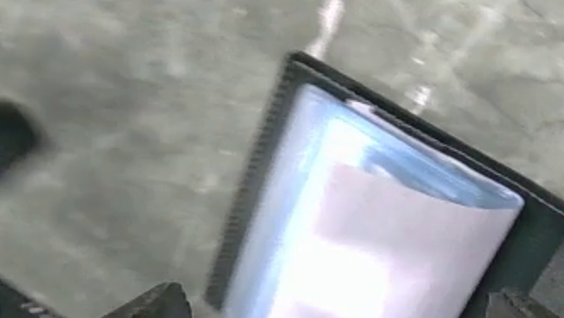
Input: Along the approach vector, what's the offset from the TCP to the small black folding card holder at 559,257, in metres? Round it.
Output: 0.03 m
